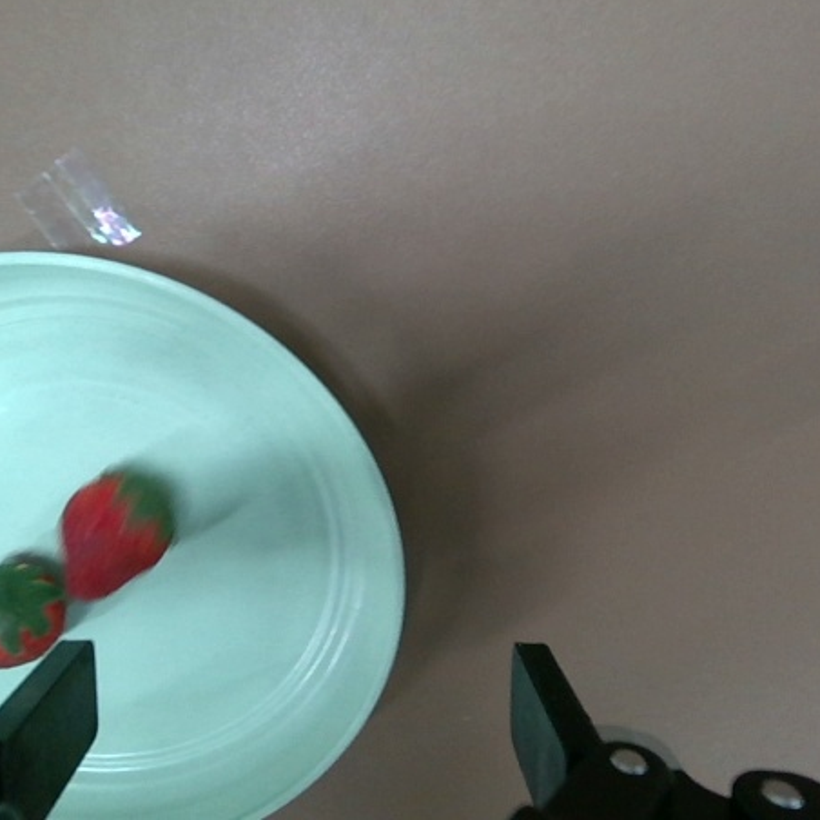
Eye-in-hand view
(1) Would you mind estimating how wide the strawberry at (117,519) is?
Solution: approx. 1.3 inches
